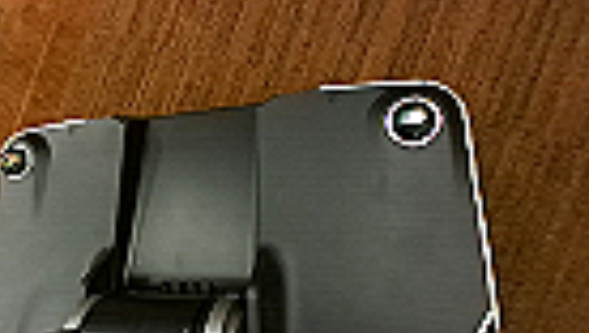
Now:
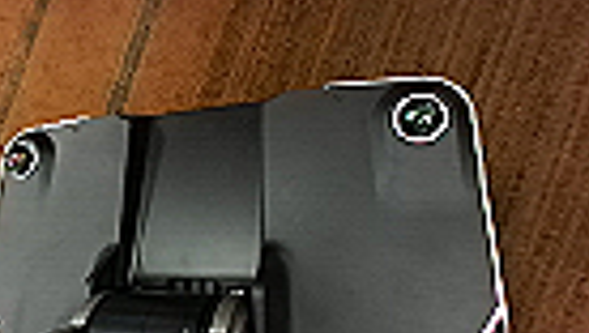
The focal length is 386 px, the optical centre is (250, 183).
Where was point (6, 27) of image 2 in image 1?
out of view
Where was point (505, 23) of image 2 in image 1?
out of view
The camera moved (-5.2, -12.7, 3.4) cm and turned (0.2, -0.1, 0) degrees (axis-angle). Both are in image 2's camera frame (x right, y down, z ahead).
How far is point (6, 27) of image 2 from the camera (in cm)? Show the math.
Match in image 1: out of view, so can't triangulate
Depth ≈ 94.5 cm
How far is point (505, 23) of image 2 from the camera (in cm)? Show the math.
Match in image 1: out of view, so can't triangulate
Depth ≈ 62.9 cm
